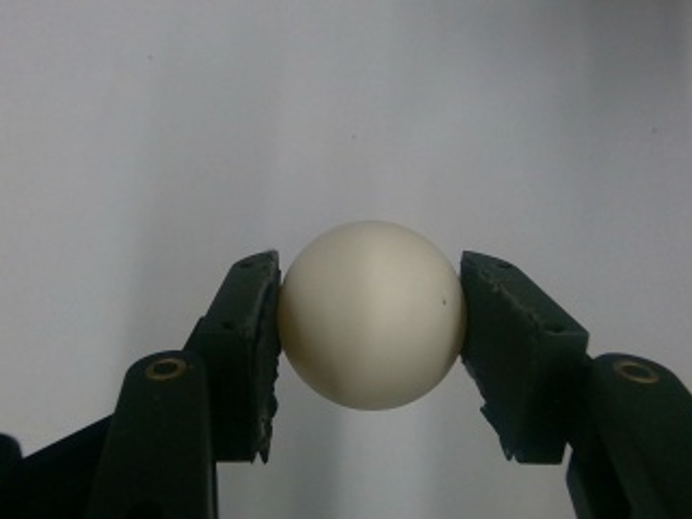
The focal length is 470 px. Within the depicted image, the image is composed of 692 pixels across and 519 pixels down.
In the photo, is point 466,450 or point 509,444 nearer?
point 509,444

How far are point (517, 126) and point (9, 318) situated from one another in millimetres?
272

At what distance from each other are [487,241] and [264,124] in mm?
126

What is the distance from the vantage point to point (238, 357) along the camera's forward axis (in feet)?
0.218

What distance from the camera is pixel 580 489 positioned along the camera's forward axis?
2.42 inches

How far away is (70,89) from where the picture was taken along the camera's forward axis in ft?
0.878

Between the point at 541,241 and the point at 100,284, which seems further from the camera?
the point at 100,284

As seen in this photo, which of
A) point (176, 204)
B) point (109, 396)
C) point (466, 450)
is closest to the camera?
point (466, 450)

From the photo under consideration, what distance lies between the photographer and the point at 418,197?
222mm

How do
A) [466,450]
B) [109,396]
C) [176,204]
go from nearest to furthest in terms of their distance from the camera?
[466,450]
[109,396]
[176,204]

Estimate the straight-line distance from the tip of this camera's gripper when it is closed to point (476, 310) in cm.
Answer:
3.5

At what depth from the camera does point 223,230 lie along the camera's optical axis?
9.09 inches

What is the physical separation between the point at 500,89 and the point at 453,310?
18.2 cm

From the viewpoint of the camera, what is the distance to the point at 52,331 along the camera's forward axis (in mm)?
229

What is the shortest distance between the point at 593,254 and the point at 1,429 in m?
0.287

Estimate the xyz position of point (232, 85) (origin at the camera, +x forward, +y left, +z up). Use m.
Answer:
(0.253, 0.062, 0.095)

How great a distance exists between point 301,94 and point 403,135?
0.059 m

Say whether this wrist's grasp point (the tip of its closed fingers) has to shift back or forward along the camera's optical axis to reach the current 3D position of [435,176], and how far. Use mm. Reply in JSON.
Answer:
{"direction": "forward", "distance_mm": 110}

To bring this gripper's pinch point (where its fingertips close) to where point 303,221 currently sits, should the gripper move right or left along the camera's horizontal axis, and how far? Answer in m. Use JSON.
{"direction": "left", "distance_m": 0.026}

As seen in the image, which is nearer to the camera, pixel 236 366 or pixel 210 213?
pixel 236 366

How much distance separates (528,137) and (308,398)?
0.516 feet

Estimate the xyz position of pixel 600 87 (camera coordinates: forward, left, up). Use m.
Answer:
(0.224, -0.119, 0.081)

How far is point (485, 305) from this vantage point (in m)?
0.080

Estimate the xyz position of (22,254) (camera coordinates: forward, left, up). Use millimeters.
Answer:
(243, 173, 3)

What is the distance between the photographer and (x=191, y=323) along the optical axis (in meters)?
0.221

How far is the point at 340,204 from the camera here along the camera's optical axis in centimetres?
22.6

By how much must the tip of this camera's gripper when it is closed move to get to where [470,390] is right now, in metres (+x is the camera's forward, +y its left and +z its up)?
(0.083, -0.046, -0.047)
